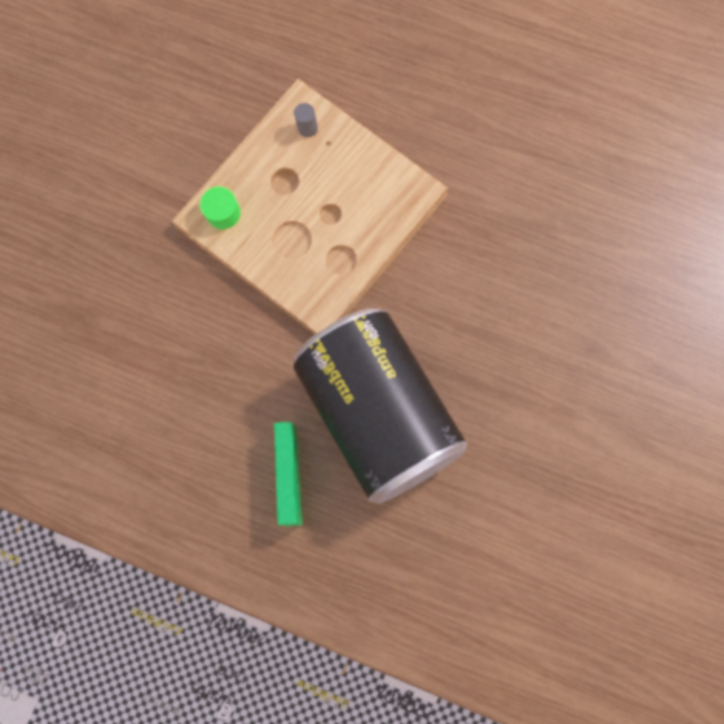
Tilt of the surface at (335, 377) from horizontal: 27 degrees
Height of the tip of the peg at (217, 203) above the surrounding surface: 0.017 metres
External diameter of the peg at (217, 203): 0.025 metres
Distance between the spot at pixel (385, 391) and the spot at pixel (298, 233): 0.160 metres
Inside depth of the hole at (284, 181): 0.009 metres
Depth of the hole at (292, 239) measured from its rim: 0.005 metres
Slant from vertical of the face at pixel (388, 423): 85 degrees
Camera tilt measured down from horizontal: 76 degrees
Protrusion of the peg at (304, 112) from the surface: 0.022 metres
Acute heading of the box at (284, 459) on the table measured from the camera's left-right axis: 87 degrees
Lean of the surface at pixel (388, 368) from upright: 65 degrees
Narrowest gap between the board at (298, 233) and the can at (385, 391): 0.012 metres
